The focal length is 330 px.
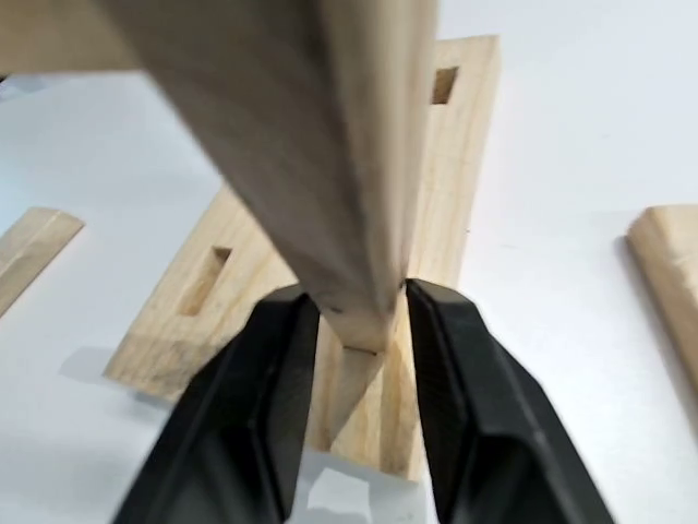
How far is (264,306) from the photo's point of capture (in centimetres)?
7.4

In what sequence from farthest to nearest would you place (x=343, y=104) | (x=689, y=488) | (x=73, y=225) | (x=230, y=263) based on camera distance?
(x=73, y=225) → (x=230, y=263) → (x=689, y=488) → (x=343, y=104)

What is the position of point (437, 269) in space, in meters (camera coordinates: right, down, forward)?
(0.033, -0.004, 0.130)

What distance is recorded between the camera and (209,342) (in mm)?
142

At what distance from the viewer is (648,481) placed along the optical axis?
0.337 feet

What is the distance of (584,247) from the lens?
5.81 inches

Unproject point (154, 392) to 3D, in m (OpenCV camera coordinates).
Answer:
(-0.081, 0.046, 0.135)

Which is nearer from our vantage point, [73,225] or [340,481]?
[340,481]

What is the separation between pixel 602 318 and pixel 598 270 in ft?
0.073

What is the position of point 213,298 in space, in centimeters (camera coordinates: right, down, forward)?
(-6.6, 0.9, 15.6)

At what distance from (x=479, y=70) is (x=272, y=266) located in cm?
16.2

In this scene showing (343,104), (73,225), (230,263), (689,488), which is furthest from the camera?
(73,225)

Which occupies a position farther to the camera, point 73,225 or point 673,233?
point 73,225

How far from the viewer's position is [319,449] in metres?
0.110

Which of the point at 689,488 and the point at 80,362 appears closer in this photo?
the point at 689,488

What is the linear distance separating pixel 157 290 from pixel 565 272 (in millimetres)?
193

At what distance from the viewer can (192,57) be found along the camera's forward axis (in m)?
0.031

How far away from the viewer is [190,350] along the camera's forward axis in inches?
5.58

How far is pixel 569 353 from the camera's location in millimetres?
128

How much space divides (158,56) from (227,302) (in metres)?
0.131

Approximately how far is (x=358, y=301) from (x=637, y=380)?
0.114 m

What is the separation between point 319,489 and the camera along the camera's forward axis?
0.119 metres

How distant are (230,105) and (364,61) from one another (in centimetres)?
1.4
